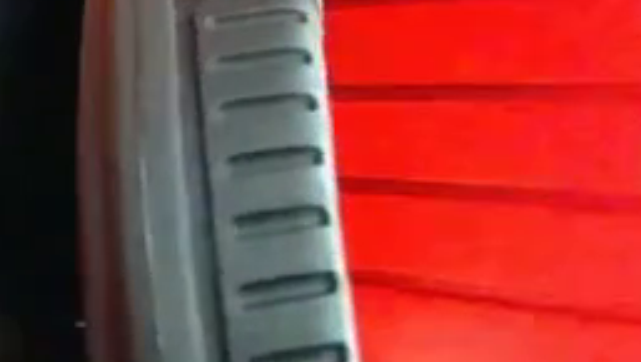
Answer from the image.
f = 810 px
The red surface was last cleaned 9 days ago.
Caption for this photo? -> Grey strip beside a bright red surface
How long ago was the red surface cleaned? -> It was last cleaned 9 days ago.
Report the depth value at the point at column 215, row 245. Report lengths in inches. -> 2.5
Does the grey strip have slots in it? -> Yes, it does.
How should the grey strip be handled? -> Hold it gently by its edges and avoid bending it sharply or snagging its openings.
